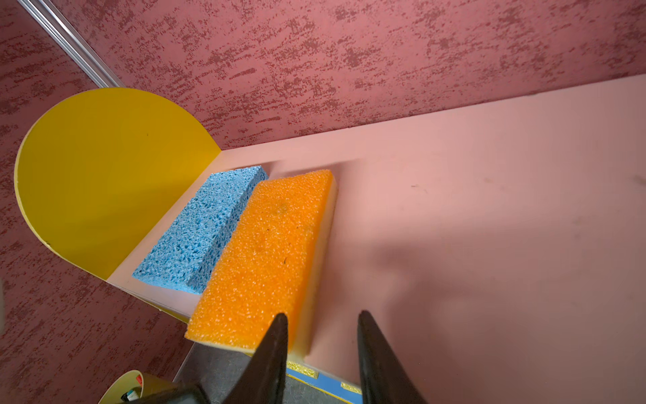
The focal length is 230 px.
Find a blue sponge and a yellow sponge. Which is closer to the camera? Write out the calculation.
Blue sponge: at (180, 261), depth ~ 17.6 cm
Yellow sponge: at (263, 282), depth ~ 12.6 cm
Comparison: 12.6 < 17.6
Answer: yellow sponge
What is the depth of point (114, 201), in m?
0.235
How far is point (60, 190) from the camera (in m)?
0.203
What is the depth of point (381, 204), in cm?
15.8
